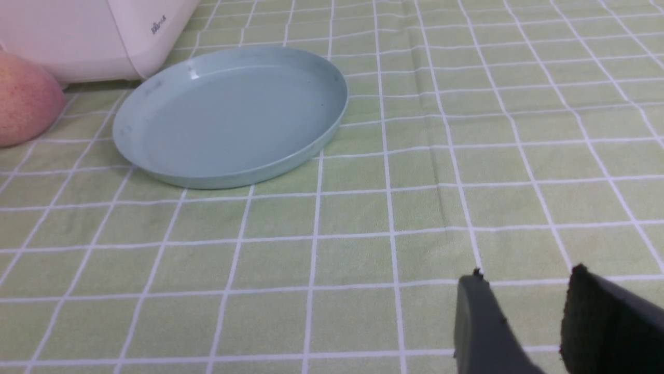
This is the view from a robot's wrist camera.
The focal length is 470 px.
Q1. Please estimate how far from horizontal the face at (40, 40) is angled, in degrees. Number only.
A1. 86

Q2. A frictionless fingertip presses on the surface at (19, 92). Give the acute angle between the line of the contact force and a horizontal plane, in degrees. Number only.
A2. 18

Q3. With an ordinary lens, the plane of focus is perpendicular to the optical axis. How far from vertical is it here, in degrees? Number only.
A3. 42

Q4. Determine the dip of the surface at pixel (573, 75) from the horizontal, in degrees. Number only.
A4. 0

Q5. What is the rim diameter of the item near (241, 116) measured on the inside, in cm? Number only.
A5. 17.8

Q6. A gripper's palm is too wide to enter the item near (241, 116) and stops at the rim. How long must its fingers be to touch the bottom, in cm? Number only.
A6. 1.6

